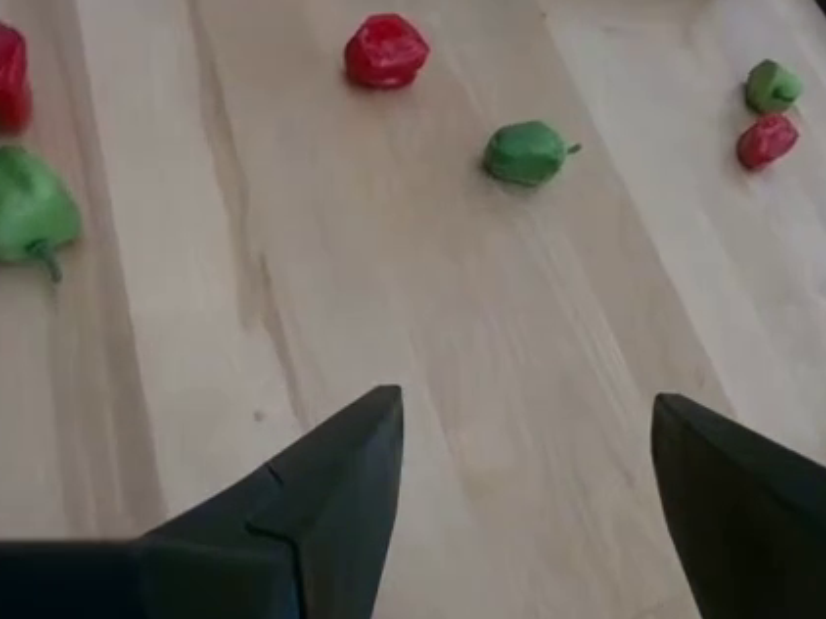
Q: Work out where to send the fingers, relative to themselves, to reach the green pepper @ (22, 212). Report lengths in mm. Positive means right and up and forward.
A: -146, +16, +90
